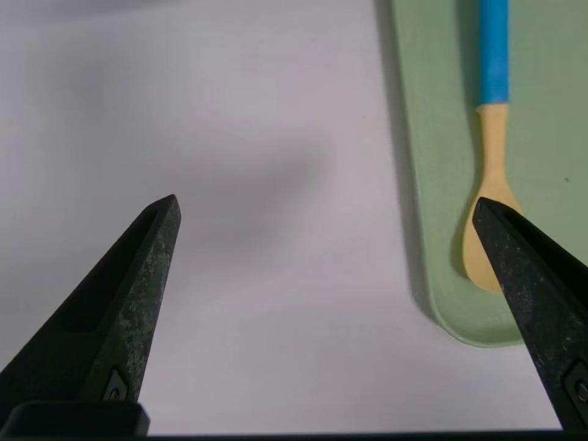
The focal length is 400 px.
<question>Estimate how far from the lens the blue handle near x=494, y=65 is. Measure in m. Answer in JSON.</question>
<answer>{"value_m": 0.205}</answer>
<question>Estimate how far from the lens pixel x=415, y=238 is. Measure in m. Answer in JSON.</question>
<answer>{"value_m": 0.230}</answer>
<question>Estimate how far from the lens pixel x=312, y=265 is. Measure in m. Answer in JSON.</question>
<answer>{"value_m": 0.235}</answer>
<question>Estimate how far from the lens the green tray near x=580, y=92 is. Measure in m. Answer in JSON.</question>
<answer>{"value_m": 0.218}</answer>
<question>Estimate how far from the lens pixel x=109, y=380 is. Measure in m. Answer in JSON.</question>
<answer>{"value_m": 0.073}</answer>
